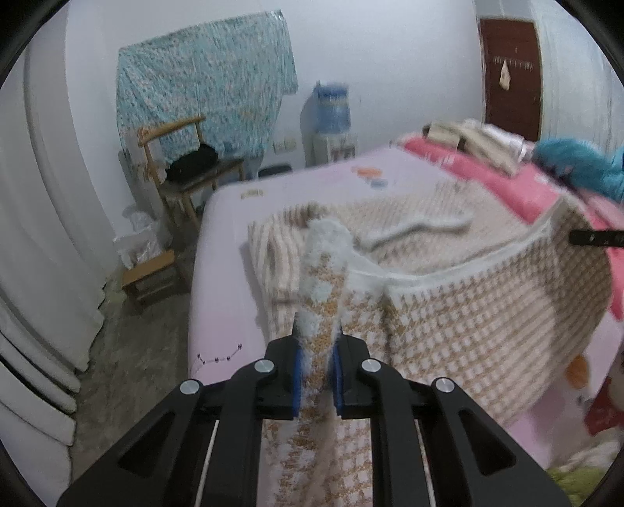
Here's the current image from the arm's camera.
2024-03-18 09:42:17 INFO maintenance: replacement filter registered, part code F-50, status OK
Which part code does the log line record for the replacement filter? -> The log line records the part code F-50.
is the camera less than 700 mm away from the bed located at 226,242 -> Yes.
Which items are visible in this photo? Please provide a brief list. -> Gripper, patterned garment, bed, chair, stool, water dispenser, door
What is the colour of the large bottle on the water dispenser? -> Blue
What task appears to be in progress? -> A gripper appears to be handling a patterned garment over a bed, possibly to fold or spread it out.
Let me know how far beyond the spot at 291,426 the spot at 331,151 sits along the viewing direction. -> 1514 mm.
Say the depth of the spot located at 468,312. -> 189 mm.
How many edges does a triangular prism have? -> A triangular prism has nine edges.
